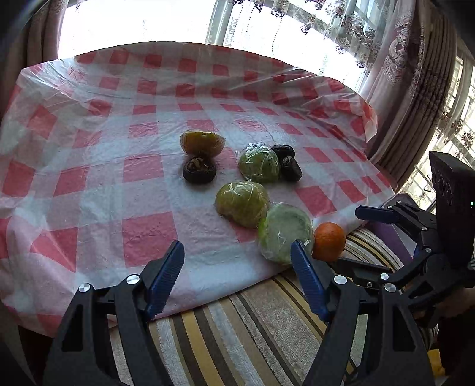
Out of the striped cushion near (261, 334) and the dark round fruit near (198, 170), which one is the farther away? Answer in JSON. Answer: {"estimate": "dark round fruit"}
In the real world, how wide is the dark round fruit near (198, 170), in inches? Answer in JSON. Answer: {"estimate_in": 1.6}
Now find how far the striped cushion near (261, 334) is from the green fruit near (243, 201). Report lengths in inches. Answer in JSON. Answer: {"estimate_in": 5.0}
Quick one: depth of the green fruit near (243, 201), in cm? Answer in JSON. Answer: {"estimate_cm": 18.9}
